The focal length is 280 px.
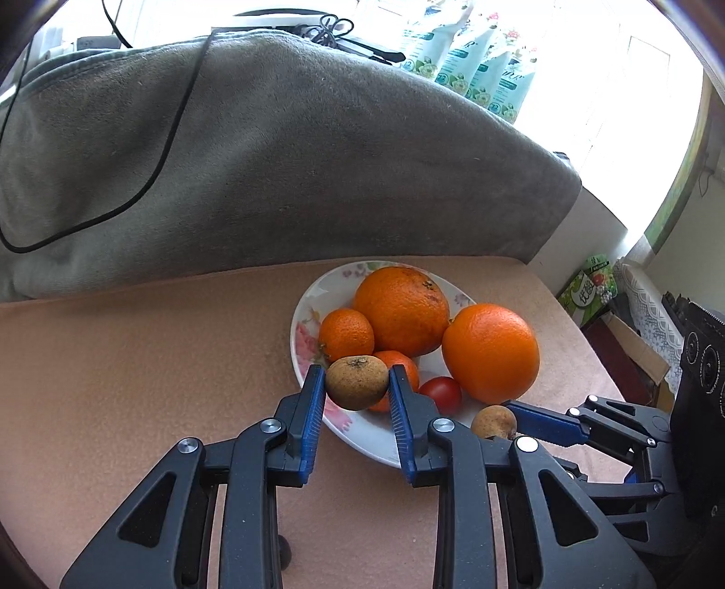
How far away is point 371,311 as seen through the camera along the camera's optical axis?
0.186 meters

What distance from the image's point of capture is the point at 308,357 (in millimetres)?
170

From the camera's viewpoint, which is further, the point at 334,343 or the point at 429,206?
the point at 429,206

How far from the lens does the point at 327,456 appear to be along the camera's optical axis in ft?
0.499

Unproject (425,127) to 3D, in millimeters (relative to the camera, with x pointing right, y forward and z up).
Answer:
(51, 177, 132)

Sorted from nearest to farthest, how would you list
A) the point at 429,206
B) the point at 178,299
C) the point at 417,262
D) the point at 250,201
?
1. the point at 250,201
2. the point at 178,299
3. the point at 429,206
4. the point at 417,262

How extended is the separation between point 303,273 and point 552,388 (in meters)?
0.282

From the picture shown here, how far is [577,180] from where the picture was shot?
29.4 cm

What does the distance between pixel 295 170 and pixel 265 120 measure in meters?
0.040

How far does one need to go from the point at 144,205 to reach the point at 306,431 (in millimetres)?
167

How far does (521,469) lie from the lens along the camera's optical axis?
0.054 m

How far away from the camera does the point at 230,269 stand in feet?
0.687

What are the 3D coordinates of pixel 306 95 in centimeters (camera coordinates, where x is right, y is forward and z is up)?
(-3.0, 13.1, 12.2)

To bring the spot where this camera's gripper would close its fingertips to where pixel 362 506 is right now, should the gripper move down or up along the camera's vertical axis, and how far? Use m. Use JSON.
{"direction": "down", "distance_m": 0.088}

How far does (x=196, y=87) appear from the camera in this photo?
10.4 cm

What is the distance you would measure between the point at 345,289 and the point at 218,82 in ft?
0.586

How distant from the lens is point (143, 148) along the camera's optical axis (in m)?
0.113

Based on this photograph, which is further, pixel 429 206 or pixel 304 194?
pixel 429 206

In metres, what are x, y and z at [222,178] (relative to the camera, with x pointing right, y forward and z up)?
(-0.082, 0.143, 0.074)

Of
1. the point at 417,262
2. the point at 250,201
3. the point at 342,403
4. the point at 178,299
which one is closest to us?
the point at 342,403

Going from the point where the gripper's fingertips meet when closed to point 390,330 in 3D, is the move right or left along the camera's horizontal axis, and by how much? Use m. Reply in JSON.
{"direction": "right", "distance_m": 0.022}

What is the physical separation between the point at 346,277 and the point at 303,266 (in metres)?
0.043

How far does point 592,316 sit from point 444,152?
2.276 ft

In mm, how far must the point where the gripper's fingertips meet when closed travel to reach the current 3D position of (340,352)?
37

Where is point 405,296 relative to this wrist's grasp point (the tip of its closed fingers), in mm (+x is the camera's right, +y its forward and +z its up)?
(32, 51, 38)

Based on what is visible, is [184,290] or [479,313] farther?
[184,290]

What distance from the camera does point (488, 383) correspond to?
16.0cm
